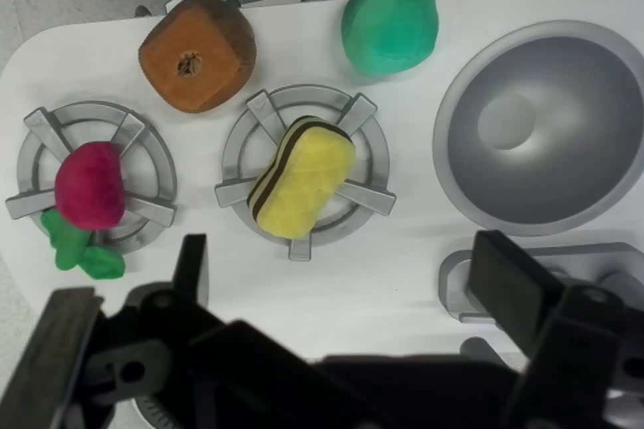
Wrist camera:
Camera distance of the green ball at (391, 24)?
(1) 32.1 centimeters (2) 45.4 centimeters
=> 1
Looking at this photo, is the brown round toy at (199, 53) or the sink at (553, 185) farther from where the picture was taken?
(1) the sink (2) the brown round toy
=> 1
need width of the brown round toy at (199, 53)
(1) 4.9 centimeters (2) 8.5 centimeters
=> 2
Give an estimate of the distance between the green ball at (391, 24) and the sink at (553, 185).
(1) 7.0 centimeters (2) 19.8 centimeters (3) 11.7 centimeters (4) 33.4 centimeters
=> 2
